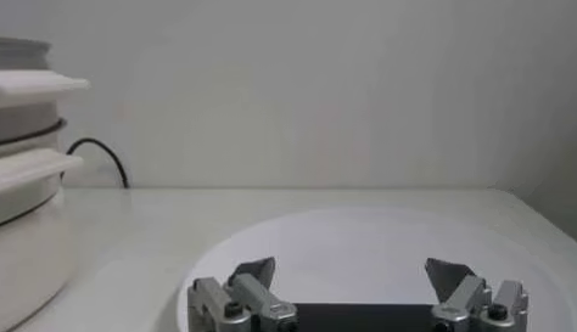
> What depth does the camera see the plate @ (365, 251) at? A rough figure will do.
~42 centimeters
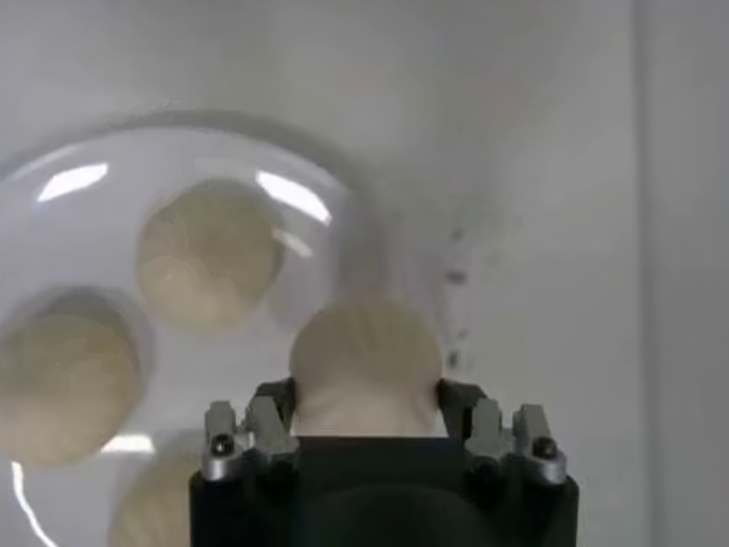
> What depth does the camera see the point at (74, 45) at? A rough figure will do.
~25 centimeters
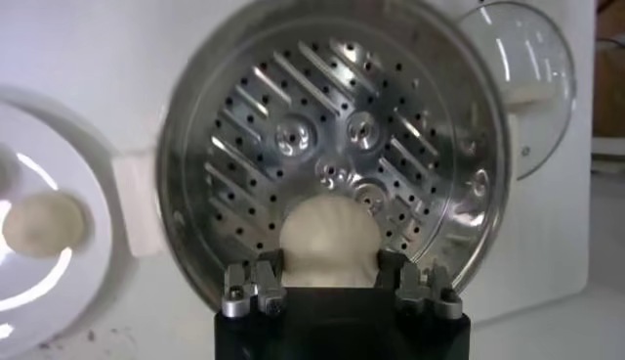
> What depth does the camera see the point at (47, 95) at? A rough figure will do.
~35 centimeters
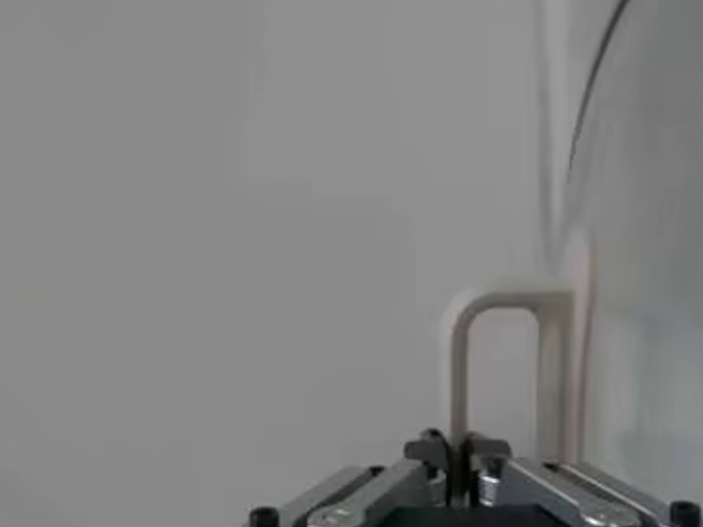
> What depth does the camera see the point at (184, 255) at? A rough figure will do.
~62 centimeters
